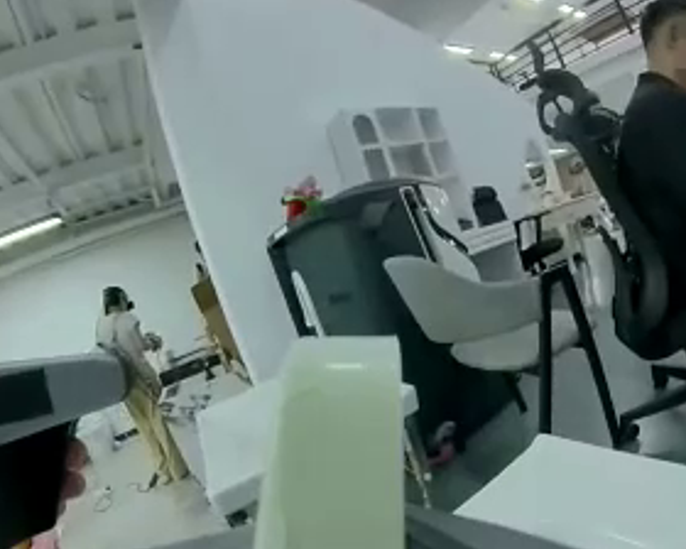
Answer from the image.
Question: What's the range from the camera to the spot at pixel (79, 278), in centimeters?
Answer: 390.4

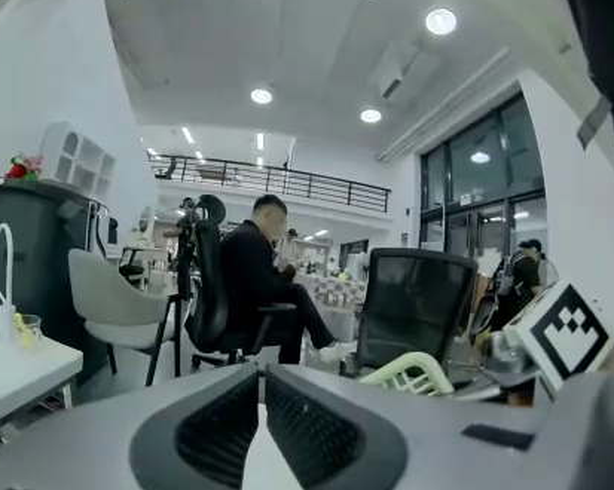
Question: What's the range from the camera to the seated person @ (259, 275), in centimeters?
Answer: 105.9

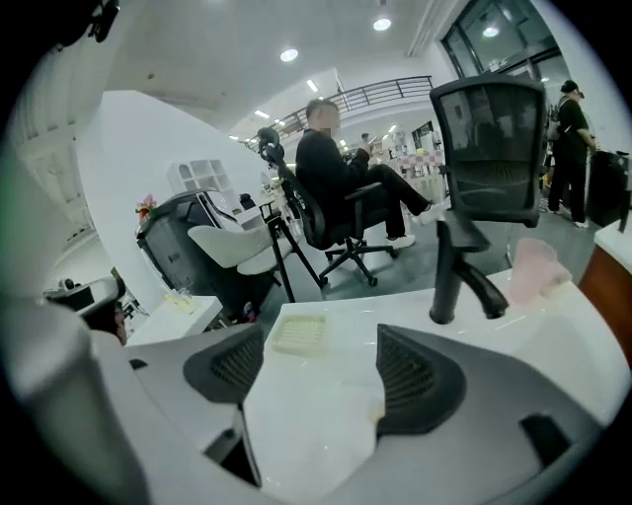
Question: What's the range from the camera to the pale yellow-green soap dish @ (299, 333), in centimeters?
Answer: 29.2

